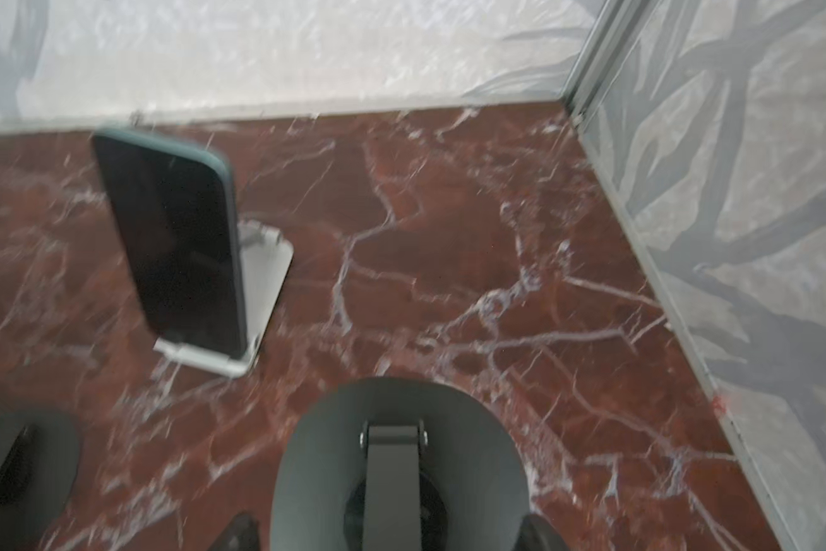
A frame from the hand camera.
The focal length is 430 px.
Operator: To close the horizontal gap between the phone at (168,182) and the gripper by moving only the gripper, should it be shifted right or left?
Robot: Left
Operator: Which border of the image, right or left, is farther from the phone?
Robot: Right
